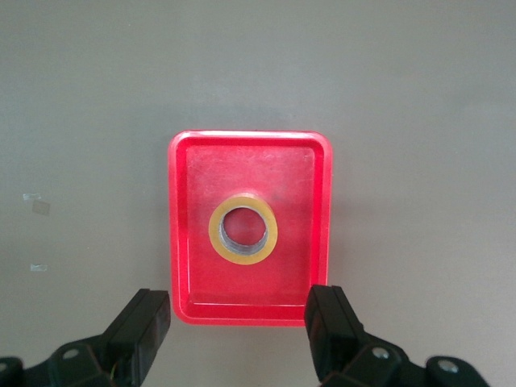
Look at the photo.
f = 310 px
Looking at the red tray, how wide is it? Give it in cm.

Around 26.2 cm across.

Would you mind estimating how wide the yellow tape roll is? Give it in cm.

Something like 10.8 cm.

